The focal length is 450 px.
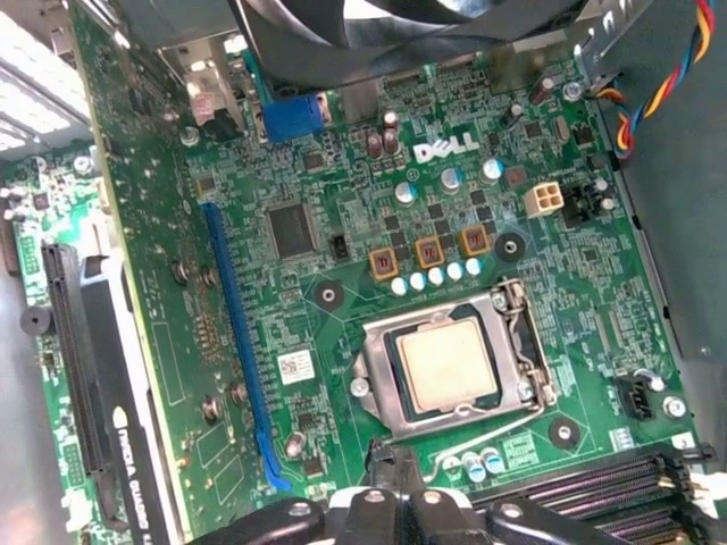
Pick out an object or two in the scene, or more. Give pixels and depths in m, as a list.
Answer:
- green motherboard (375, 193): 0.185 m

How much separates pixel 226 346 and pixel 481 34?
0.428 feet

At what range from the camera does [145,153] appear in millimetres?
135

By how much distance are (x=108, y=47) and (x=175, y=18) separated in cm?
2.2

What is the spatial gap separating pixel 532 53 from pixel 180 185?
5.42 inches

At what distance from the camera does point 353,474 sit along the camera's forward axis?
0.576ft

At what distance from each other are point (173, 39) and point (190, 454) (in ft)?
0.426

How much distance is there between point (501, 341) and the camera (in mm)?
174

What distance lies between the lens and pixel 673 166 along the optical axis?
16.4 centimetres

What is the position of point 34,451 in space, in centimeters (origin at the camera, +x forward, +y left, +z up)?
(17.5, 13.0, -6.8)

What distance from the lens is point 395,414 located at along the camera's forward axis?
0.172 m

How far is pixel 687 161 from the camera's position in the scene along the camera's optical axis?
157 millimetres

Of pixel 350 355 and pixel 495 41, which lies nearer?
pixel 495 41

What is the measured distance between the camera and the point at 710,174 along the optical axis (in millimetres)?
149

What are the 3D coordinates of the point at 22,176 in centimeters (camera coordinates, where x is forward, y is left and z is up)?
(18.8, 14.4, 4.3)

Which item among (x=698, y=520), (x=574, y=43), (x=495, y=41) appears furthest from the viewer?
(x=574, y=43)

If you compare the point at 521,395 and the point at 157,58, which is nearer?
the point at 157,58

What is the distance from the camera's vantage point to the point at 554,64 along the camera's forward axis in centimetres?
18.8
